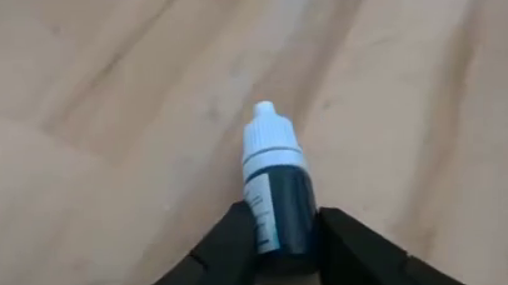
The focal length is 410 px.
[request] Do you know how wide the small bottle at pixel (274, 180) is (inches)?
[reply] 0.7 in.
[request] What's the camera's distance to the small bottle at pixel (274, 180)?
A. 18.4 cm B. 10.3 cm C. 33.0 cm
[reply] B. 10.3 cm
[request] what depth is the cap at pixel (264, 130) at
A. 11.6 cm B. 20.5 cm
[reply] A. 11.6 cm
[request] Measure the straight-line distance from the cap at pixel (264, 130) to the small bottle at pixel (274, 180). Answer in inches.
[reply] 0.7 in.
